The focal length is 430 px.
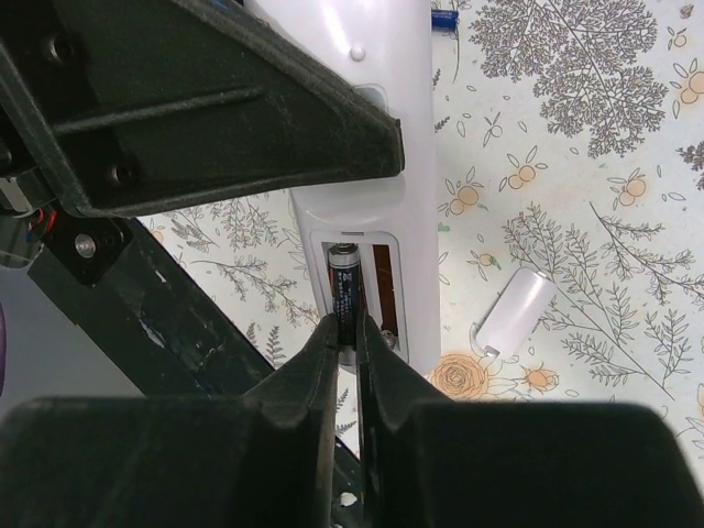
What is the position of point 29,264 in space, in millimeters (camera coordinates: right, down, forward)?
(-289, -4, 381)

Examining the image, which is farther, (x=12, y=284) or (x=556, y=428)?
(x=12, y=284)

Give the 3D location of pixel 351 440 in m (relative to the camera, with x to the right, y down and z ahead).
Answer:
(-0.001, 0.135, 0.339)

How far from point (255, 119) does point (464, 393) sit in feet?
0.853

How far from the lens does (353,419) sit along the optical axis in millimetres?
334

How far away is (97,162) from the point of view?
0.107 m

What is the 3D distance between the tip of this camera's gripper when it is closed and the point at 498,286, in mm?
164

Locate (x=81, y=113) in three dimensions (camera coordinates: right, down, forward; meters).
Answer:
(-0.064, -0.037, 0.102)

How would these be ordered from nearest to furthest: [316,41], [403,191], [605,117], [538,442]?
[538,442]
[316,41]
[403,191]
[605,117]

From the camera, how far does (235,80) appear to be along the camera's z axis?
0.097m

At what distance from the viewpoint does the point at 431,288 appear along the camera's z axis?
5.43 inches

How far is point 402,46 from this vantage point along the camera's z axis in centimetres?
9.5

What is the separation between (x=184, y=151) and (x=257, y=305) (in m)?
0.230

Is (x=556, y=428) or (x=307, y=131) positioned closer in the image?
(x=556, y=428)

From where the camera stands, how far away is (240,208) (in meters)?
0.314

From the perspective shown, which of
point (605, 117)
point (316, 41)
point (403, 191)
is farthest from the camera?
point (605, 117)

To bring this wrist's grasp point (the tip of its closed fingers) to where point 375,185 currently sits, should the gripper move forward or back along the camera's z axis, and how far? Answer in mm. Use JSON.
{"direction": "back", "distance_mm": 33}

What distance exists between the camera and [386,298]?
0.457ft

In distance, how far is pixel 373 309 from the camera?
0.144 metres

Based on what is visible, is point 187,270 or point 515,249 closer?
point 515,249

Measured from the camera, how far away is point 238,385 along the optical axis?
0.357 m

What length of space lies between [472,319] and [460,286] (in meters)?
0.024

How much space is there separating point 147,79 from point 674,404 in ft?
1.089

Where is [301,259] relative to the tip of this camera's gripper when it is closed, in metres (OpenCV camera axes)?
(-0.035, -0.026, 0.162)

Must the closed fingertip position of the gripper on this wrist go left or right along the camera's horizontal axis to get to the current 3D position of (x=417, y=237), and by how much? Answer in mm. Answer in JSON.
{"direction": "right", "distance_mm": 20}

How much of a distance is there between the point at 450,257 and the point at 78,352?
1.126 feet

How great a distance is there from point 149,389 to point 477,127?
342mm
